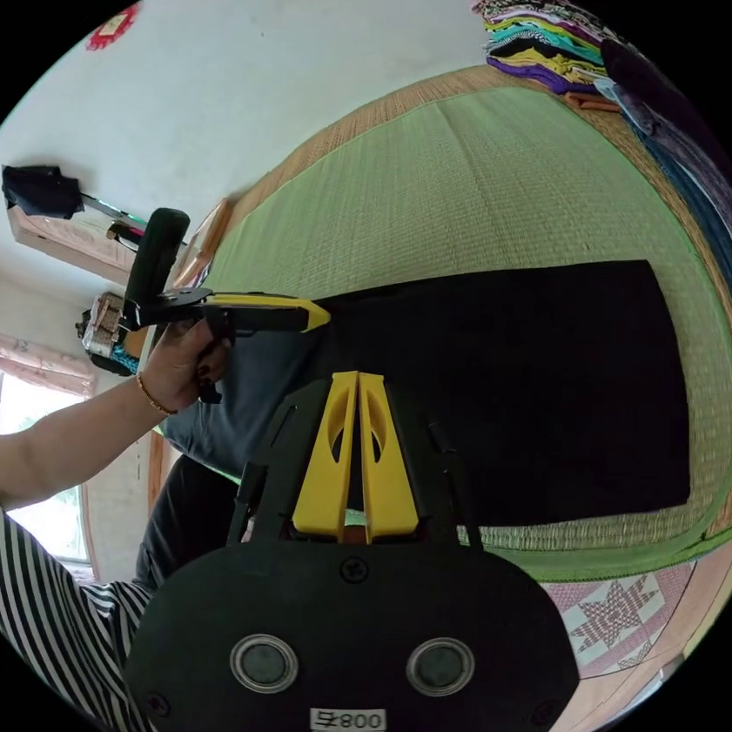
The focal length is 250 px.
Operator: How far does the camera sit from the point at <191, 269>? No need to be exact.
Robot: 111 centimeters
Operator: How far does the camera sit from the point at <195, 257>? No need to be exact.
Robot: 107 centimeters
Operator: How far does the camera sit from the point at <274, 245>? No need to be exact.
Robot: 63 centimeters
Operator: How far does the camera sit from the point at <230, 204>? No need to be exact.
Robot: 119 centimeters
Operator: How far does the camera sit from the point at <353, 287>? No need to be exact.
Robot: 39 centimeters
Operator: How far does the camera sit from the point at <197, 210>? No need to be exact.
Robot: 124 centimeters
